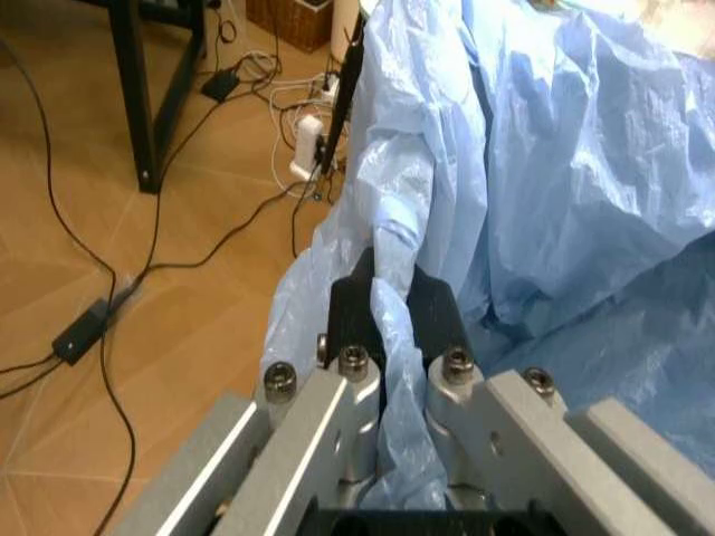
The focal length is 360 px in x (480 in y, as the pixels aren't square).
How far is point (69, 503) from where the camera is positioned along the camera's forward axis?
2.300 feet

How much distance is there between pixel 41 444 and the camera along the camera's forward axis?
0.737 meters

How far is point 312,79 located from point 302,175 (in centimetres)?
58.9

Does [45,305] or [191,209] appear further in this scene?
[191,209]

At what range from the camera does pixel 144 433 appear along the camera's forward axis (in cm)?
79.1

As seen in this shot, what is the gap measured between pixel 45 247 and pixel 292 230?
0.672 metres

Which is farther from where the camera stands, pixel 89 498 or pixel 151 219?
pixel 151 219

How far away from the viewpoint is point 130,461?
75.9 centimetres

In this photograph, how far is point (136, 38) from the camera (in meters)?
0.896

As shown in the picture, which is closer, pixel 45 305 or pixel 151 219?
pixel 45 305

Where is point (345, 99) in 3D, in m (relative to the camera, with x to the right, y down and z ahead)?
(-0.031, -0.370, 1.041)

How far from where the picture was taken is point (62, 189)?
3.512 feet

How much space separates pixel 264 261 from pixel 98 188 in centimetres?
53.9

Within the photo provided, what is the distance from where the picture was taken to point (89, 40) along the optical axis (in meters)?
1.478

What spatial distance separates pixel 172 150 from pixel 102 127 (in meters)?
0.243

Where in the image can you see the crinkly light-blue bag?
(536, 168)

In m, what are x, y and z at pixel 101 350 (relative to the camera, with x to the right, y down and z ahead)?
(-0.614, 0.142, 0.859)

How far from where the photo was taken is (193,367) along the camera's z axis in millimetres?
892
